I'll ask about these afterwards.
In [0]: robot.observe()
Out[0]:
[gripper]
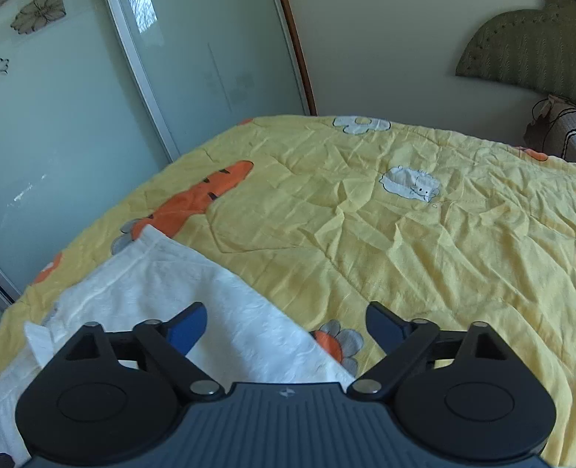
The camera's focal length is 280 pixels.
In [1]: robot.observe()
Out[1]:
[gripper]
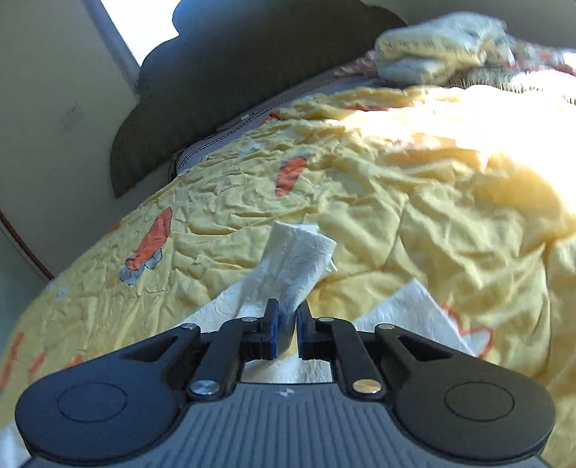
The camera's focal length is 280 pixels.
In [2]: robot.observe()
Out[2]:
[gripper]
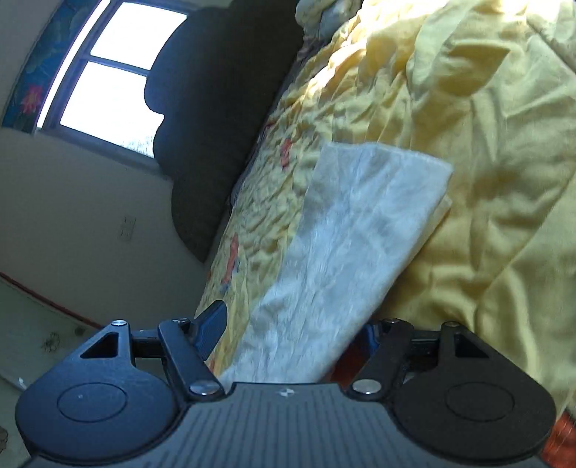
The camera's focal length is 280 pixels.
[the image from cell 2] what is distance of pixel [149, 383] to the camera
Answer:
It's about 5.2 cm away.
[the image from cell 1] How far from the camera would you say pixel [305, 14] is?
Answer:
About 117.8 cm.
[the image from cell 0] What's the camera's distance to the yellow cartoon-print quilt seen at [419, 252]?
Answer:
I'd say 21.1 cm.
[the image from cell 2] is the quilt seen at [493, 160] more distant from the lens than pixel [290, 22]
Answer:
No
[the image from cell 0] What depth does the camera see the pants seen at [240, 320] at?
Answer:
The camera is 18.2 cm from the pants seen at [240, 320].
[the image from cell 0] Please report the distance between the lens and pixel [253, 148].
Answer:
Estimated at 45.3 cm.
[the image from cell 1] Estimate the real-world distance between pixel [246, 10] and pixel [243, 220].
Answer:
I'd say 137.0 cm.
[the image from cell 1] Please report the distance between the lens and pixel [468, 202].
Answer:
Pixel [468, 202] sits about 18.3 cm away.
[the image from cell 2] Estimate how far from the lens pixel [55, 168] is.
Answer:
Close to 127.1 cm.
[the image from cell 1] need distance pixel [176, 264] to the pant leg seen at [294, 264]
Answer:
Close to 23.0 cm.
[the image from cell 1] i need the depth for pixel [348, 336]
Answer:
Around 7.9 cm.
